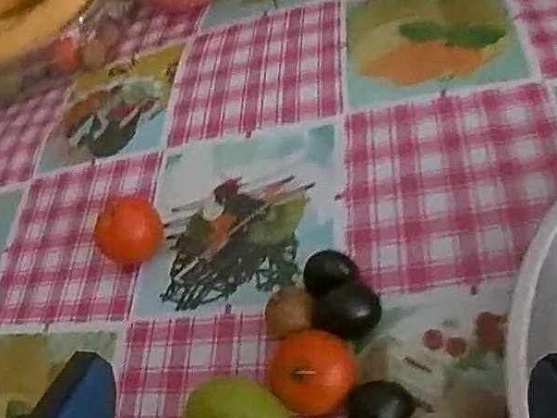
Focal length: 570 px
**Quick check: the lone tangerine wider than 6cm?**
Nope

